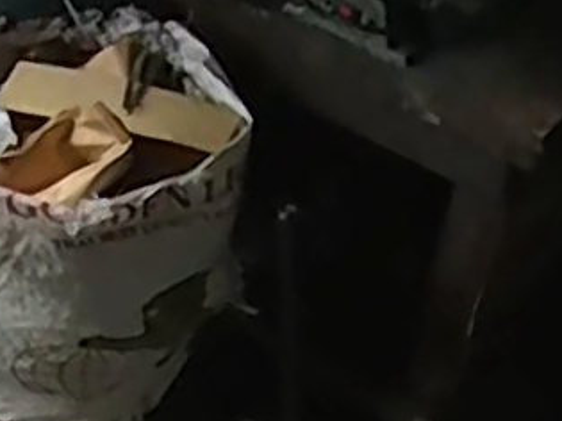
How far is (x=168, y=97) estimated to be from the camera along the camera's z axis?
1321mm

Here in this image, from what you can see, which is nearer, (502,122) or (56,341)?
(502,122)

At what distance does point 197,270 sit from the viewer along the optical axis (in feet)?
4.38

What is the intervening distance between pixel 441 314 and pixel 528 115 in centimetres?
42.7

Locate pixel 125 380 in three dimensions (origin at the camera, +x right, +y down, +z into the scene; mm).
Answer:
(-195, 214, 1452)

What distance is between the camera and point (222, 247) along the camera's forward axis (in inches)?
54.46

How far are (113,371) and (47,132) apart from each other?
334 millimetres

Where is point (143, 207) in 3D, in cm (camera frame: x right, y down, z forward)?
(-14.5, -0.3, 122.5)

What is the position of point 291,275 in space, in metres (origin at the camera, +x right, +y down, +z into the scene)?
(0.015, 0.090, 1.610)

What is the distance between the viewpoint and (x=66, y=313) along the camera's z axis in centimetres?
130.9

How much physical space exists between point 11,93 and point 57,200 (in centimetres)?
20.2

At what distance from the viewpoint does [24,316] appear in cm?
132.0

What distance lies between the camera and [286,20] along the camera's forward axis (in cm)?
132.5

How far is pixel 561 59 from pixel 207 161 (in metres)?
0.38

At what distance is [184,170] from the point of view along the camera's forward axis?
4.047ft

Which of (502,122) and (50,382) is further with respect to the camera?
(50,382)

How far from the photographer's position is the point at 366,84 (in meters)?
1.27

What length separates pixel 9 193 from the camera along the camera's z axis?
121.7cm

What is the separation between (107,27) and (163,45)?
78mm

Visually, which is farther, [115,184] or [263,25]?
[263,25]

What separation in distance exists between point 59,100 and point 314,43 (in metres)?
0.30
